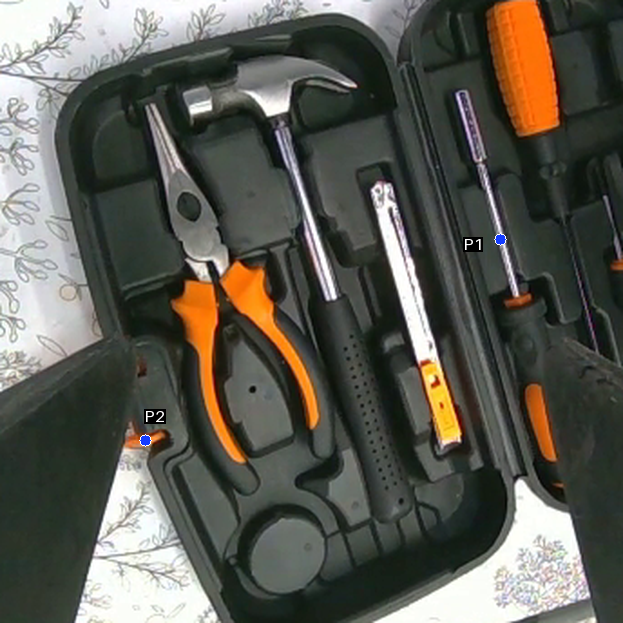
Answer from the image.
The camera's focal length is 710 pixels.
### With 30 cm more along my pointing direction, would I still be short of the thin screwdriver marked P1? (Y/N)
N.

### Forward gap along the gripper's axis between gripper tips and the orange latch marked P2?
4.0 cm.

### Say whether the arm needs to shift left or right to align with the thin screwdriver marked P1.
Right.

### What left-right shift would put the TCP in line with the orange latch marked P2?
Left 7.6 cm.

